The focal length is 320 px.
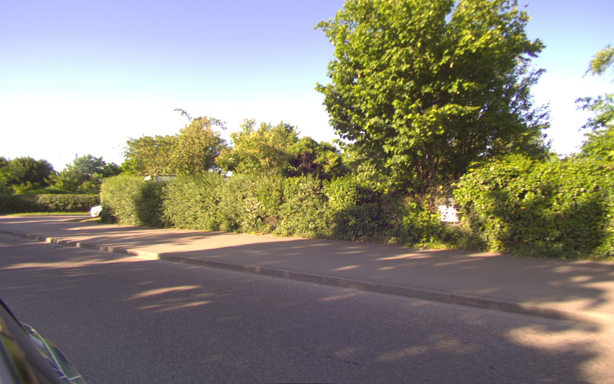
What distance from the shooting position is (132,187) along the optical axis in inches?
578

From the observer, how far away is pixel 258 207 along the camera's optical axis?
11085 mm

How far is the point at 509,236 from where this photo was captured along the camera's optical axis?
7018mm

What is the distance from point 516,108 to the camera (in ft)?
24.2

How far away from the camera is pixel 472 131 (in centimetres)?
920

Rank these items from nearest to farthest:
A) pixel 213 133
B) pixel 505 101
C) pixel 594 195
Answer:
pixel 594 195 → pixel 505 101 → pixel 213 133

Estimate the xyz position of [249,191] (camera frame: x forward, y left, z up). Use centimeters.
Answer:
(1111, 184, -3)

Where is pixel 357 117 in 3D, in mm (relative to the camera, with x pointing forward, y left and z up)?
(7805, -1355, 1751)

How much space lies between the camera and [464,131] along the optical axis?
27.8 feet

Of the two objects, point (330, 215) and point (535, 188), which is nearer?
point (535, 188)

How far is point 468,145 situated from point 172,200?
36.2ft

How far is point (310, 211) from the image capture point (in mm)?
9798

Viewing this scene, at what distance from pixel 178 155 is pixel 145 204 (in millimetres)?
3365

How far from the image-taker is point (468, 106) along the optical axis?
675 cm

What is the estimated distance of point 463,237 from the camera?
24.9 feet

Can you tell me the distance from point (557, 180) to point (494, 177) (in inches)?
44.6

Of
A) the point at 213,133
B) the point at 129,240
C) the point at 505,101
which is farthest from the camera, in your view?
the point at 213,133

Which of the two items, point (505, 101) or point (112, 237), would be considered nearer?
point (505, 101)

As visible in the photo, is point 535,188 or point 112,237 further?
point 112,237

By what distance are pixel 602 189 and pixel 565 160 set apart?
0.81m

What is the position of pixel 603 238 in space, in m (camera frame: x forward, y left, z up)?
(6.27, -5.92, -0.91)

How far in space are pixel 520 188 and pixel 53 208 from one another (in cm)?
3439

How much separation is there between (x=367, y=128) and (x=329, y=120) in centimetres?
133
